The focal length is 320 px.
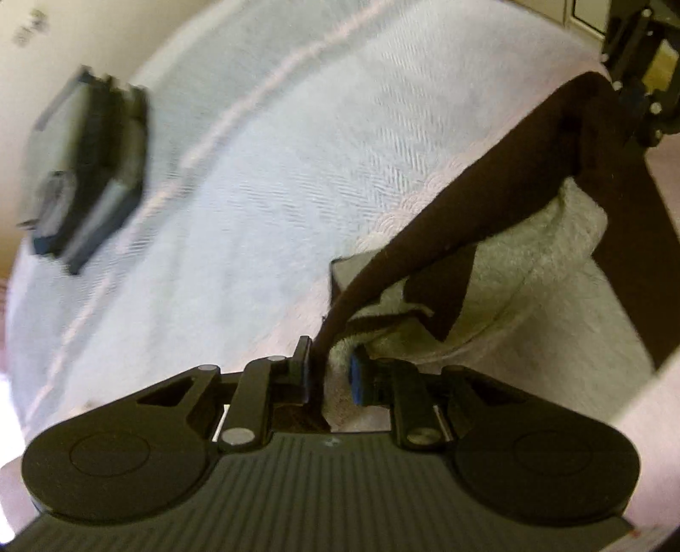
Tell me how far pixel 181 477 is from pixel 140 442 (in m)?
0.015

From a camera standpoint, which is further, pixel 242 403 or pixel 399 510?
pixel 242 403

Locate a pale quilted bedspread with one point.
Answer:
[276, 161]

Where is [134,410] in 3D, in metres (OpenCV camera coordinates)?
(-0.054, 0.033, 0.066)

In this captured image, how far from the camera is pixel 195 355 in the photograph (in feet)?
0.802

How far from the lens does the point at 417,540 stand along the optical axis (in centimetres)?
3.8

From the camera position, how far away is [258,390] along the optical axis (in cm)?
8.5

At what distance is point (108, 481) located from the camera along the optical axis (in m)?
0.041

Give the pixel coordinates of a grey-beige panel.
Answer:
(540,271)

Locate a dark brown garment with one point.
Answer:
(488, 204)

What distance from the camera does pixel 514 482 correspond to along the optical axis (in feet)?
0.151

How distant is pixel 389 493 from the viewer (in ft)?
0.162

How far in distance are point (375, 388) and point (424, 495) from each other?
0.178 ft

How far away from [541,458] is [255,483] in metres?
0.060

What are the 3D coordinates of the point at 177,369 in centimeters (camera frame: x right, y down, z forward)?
(-14.4, 7.7, 25.2)

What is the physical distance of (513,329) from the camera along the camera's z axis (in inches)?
5.74

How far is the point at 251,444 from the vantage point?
0.204 ft

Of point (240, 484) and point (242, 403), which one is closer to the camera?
point (240, 484)
